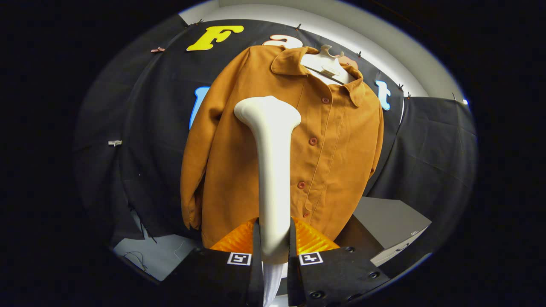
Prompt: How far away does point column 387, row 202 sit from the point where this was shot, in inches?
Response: 18.2 inches

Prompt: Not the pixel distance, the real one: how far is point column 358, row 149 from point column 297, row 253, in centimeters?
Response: 28.9 centimeters

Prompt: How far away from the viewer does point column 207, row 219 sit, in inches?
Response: 9.6 inches

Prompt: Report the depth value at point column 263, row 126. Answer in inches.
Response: 5.5 inches

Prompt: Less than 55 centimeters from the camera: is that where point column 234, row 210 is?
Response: yes

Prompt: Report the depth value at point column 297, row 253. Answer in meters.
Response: 0.072 meters

